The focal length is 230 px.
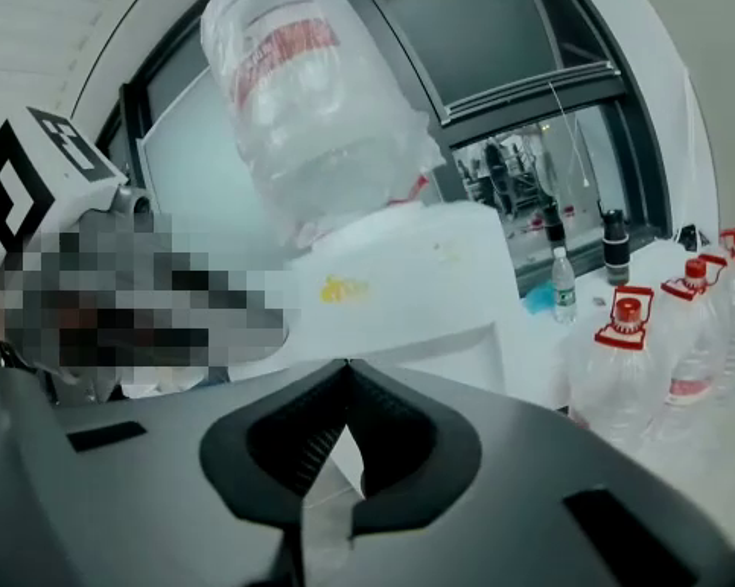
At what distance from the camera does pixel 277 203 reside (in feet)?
0.909

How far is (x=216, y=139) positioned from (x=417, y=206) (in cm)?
122.4

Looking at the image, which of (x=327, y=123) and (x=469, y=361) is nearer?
(x=327, y=123)

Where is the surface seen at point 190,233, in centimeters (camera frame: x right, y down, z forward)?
(-107.1, -32.9, 113.8)

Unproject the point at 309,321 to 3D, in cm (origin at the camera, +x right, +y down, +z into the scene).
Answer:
(-6.1, 3.1, 24.3)

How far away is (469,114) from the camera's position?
1.959ft

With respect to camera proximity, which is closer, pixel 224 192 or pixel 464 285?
pixel 464 285

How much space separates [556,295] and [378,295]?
655mm

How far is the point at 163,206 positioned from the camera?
1123 millimetres

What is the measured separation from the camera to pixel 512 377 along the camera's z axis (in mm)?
218

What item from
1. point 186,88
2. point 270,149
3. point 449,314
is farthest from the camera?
point 186,88

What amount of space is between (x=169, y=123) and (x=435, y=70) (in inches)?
61.30

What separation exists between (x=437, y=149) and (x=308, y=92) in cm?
20.1

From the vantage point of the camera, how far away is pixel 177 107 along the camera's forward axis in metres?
0.840

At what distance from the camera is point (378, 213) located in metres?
0.275

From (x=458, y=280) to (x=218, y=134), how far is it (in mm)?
1336

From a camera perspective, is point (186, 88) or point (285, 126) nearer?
point (285, 126)

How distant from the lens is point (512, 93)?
530mm

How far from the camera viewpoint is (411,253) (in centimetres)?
19.0

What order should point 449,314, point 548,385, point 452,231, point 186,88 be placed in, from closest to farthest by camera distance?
1. point 452,231
2. point 449,314
3. point 548,385
4. point 186,88

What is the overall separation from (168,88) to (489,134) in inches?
78.35

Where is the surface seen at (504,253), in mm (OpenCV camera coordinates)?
(115, -30, 176)

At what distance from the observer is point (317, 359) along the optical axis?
10.44 inches
